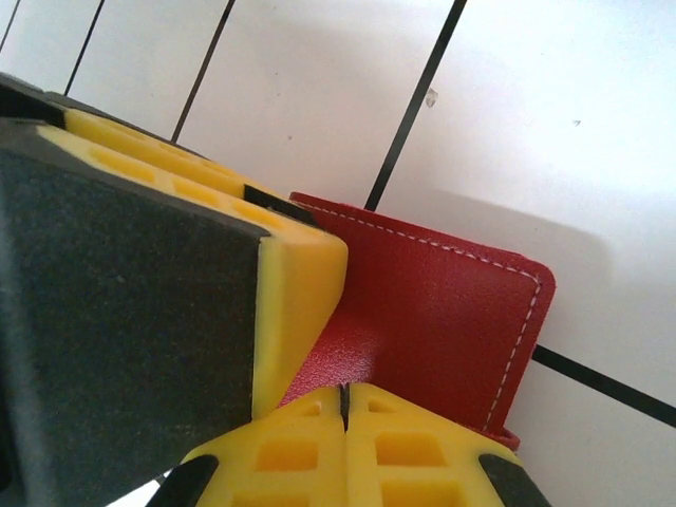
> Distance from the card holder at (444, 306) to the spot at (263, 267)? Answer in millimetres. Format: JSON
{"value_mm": 48}
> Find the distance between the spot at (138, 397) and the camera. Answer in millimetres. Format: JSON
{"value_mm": 62}
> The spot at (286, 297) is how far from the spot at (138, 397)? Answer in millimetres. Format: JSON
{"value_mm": 27}
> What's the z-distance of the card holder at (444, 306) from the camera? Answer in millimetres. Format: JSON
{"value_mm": 95}
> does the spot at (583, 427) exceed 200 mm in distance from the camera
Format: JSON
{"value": false}
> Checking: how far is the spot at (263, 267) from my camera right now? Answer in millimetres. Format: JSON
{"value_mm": 65}
